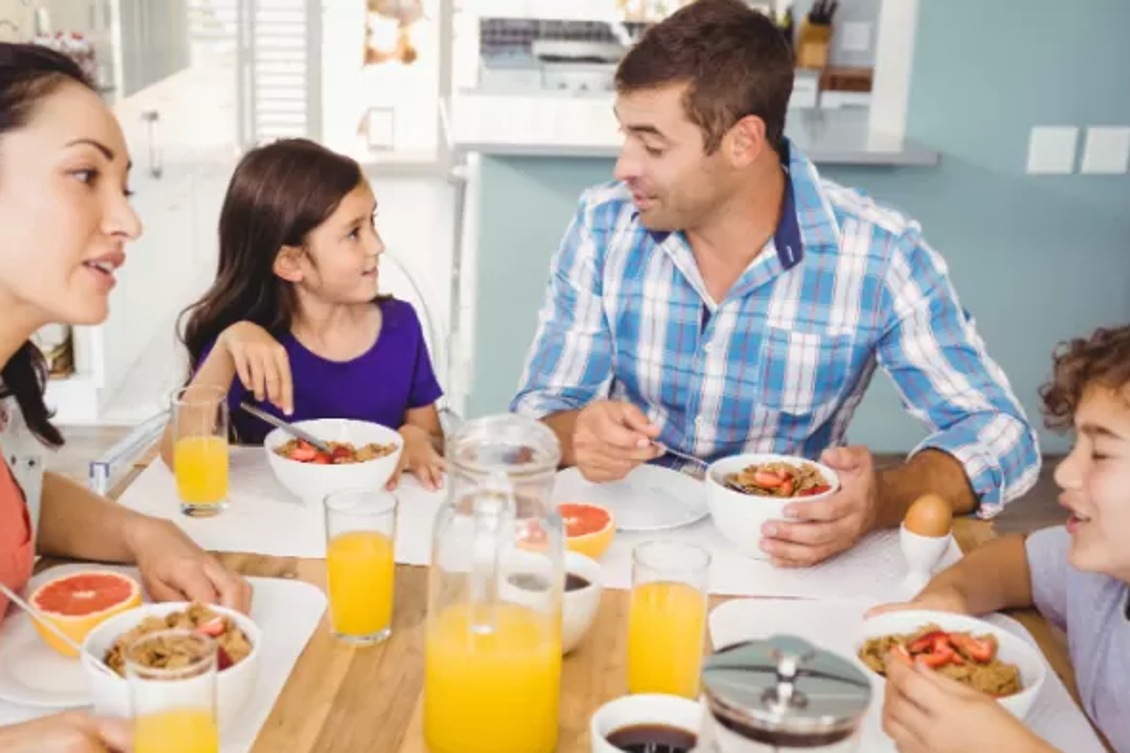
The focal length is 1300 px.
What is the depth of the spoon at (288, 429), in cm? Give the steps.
Edge pixels: (239, 403), (334, 451)
Physical size across the line of sight ~ 14.5 cm
Apparent size = sqrt((334 - 239)**2 + (451 - 403)**2) = 106 px
Distance = focal length * physical size / apparent size = 1300 * 14.5 / 106 = 177.8 cm
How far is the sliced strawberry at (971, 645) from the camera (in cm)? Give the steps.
Edge pixels: (951, 642), (997, 646)
Physical size across the line of sight ~ 4.4 cm
Apparent size = sqrt((997 - 951)**2 + (646 - 642)**2) = 46 px
Distance = focal length * physical size / apparent size = 1300 * 4.4 / 46 = 124.3 cm
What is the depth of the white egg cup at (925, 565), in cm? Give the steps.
Edge pixels: (908, 529), (908, 596)
Physical size across the line of sight ~ 7.4 cm
Apparent size = 596 - 529 = 67 px
Distance = focal length * physical size / apparent size = 1300 * 7.4 / 67 = 143.6 cm
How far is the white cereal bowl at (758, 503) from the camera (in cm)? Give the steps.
Edge pixels: (704, 485), (838, 485)
Physical size across the line of sight ~ 15.7 cm
Apparent size = 838 - 704 = 134 px
Distance = focal length * physical size / apparent size = 1300 * 15.7 / 134 = 152.3 cm
